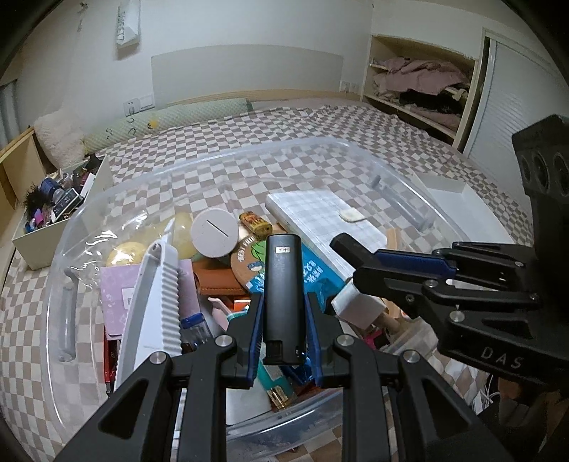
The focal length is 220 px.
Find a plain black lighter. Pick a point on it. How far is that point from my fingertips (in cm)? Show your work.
Where the fingertips would meet: at (281, 300), depth: about 13.1 cm
Plain black lighter: at (283, 284), depth: about 11.4 cm
Ahead = object depth - fingertip depth = 11.4 - 13.1 = -1.7 cm
Right of the fingertips: about 0.1 cm
Down from the fingertips: about -1.3 cm
Straight-line distance = sqrt(ahead^2 + right^2 + down^2) = sqrt((-1.7)^2 + 0.1^2 + (-1.3)^2) = 2.1 cm
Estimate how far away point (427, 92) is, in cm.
82.7
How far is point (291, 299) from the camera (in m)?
0.11
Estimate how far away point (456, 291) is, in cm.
7.3
